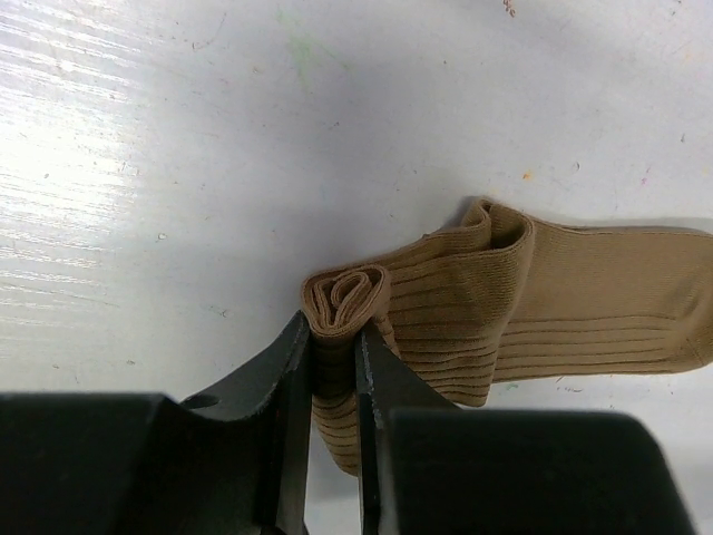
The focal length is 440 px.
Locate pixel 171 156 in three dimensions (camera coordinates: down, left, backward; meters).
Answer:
(-0.032, 0.051, -0.121)

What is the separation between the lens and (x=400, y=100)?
132 mm

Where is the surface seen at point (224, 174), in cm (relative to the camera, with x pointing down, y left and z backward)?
(-2.8, 3.8, -12.8)

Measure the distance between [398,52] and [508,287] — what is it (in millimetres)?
88

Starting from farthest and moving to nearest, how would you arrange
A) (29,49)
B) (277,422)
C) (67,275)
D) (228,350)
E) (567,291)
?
(567,291)
(228,350)
(67,275)
(29,49)
(277,422)

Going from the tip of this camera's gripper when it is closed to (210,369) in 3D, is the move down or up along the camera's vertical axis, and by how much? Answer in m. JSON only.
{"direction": "down", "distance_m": 0.018}

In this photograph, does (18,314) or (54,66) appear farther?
(18,314)

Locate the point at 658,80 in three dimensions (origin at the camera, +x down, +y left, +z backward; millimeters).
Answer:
(-68, -109, -155)

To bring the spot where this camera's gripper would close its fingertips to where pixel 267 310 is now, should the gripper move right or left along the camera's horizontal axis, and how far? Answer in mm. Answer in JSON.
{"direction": "left", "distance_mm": 25}

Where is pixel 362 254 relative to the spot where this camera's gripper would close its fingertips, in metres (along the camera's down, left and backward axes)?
(-0.023, -0.009, -0.005)

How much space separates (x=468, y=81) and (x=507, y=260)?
0.061 metres

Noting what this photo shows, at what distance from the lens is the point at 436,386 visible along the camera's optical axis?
0.178 metres

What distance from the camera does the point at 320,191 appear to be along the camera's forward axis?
0.455ft

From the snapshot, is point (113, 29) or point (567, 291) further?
point (567, 291)

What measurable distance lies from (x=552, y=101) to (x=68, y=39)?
14.2 centimetres

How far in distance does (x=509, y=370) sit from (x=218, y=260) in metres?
0.136

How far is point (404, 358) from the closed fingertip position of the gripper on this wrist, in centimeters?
3.7

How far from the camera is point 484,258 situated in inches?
6.09

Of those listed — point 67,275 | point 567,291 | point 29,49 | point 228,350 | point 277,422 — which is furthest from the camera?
point 567,291

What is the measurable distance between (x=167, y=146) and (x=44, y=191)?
35 mm

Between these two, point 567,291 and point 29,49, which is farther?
point 567,291

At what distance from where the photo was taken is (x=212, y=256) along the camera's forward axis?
0.139 metres

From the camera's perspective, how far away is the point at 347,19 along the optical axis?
11.8cm

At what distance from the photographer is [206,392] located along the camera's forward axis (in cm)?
8.0

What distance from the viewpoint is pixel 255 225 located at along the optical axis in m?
0.138

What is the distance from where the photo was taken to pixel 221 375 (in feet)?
0.529

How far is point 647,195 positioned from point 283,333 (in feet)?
0.530
